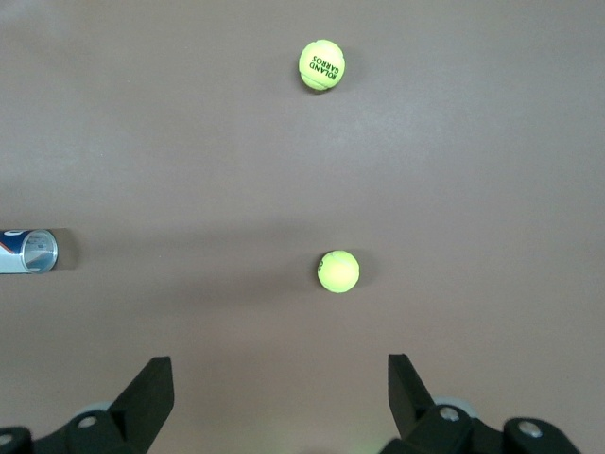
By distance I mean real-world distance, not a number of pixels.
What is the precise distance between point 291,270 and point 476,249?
316 millimetres

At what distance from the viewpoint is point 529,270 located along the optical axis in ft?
2.029

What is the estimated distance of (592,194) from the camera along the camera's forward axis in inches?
23.38

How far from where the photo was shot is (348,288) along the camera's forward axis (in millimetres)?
585

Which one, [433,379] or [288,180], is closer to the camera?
[288,180]

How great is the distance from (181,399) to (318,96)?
23.53 inches

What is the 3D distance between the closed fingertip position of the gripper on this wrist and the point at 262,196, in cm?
46.9

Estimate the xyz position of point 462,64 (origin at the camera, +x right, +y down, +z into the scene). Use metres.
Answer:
(0.248, -0.257, 0.569)

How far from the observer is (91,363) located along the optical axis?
67.8 centimetres

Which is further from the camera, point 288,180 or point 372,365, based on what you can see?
point 372,365

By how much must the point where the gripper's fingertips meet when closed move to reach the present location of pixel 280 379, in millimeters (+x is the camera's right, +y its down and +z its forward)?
(-34, 217, 505)

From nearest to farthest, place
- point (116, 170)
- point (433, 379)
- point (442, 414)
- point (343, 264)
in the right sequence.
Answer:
1. point (442, 414)
2. point (343, 264)
3. point (116, 170)
4. point (433, 379)

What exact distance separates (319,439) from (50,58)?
0.814 metres

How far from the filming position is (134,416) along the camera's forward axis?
11.6cm

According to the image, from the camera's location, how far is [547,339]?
2.088 feet

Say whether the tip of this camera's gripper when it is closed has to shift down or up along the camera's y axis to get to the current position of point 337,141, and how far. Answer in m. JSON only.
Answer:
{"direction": "up", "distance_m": 0.201}

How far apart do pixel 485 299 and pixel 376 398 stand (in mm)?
265

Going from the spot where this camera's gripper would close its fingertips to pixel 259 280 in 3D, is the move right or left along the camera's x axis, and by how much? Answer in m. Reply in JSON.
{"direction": "left", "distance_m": 0.068}

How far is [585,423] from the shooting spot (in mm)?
659

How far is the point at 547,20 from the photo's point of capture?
0.554 metres

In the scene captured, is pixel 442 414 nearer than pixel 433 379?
Yes

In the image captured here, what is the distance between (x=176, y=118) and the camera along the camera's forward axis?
0.599m

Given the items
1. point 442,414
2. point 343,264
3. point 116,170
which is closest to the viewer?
point 442,414

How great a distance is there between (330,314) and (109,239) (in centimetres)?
40.9

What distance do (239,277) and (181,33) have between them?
40.9 cm

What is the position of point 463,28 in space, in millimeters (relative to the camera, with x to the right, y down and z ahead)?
(246, -309, 561)

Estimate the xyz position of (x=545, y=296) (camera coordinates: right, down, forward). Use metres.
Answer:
(0.415, 0.117, 0.624)
